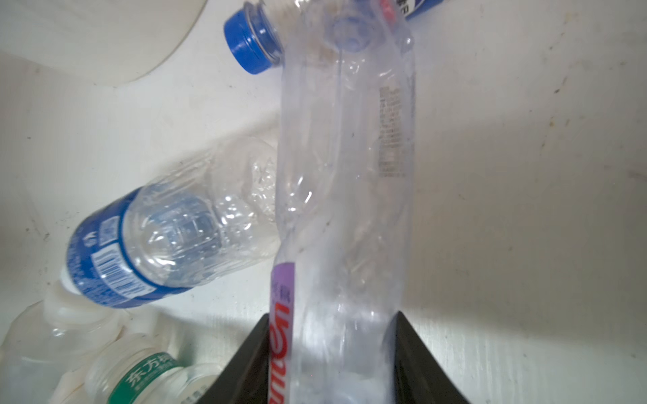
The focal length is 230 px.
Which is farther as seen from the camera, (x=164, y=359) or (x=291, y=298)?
(x=164, y=359)

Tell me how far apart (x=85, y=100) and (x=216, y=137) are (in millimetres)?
160

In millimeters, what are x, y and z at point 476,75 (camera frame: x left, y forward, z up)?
(-78, 122, 61)

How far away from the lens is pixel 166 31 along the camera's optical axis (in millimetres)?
170

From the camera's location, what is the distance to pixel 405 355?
6.7 cm

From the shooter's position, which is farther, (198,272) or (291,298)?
(198,272)

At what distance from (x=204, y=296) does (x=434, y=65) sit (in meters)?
0.211

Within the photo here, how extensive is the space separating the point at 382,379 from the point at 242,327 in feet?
0.399

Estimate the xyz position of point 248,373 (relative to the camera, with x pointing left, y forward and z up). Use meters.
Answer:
(0.024, 0.065, -0.048)

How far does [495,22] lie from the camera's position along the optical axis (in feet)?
0.394

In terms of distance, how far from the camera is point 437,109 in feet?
0.416

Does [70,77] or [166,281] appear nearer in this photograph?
[166,281]

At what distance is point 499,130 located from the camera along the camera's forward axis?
0.387 ft

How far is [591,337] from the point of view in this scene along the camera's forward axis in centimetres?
10.6

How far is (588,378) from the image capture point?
0.347 ft

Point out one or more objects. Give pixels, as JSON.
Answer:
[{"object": "purple-label bottle", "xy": [346, 175]}]

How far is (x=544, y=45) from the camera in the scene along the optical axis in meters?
0.114

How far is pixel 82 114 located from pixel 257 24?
215 millimetres
